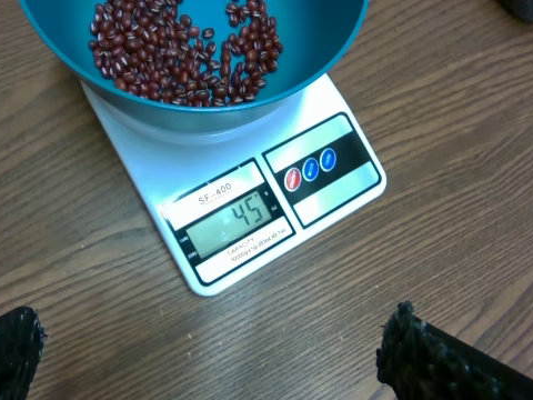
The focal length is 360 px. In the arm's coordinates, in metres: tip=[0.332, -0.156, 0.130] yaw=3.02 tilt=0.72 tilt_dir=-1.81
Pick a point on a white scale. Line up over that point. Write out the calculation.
White scale: at (333, 167)
Going straight down, the gripper lands at: (193, 310)
Error right in the picture ≈ 0.090 m
Error up in the picture ≈ 0.093 m
Picture right, in the arm's axes = (cos(yaw), sin(yaw)) = (cos(3.02), sin(3.02)) = (-0.993, 0.121)
Picture up, in the arm's axes = (-sin(yaw), cos(yaw)) = (-0.121, -0.993)
Move = error right × picture right + error up × picture up = 0.090 × (-0.993, 0.121) + 0.093 × (-0.121, -0.993) = (-0.101, -0.081) m
Target = tip + move = (0.332, -0.156) + (-0.101, -0.081) = (0.231, -0.237) m
Distance to move = √((-0.101)² + (-0.081)²) = 0.129 m
Lined up already (within 0.02 m)? 0.129 ≥ 0.02, so no
